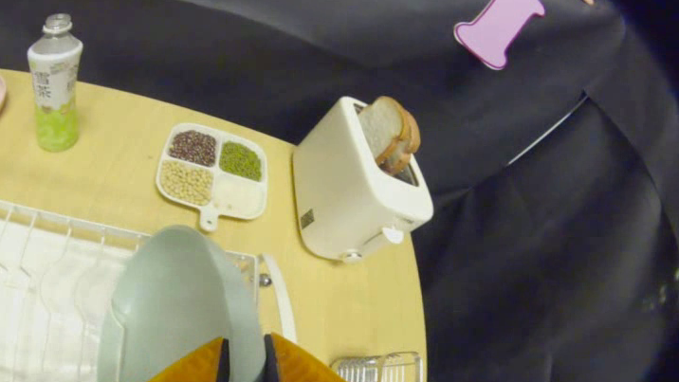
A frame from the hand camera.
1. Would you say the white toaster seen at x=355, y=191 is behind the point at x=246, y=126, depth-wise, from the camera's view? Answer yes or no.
No.
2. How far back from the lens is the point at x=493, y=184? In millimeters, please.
Approximately 874 millimeters.
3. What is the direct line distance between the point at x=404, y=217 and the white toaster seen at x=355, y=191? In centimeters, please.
Approximately 8.0 centimeters.
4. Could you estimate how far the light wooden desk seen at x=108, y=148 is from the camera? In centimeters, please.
Approximately 35.2 centimeters.
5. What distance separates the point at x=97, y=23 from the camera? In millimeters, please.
Approximately 334 millimeters.
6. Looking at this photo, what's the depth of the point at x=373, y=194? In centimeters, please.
Approximately 37.4 centimeters.
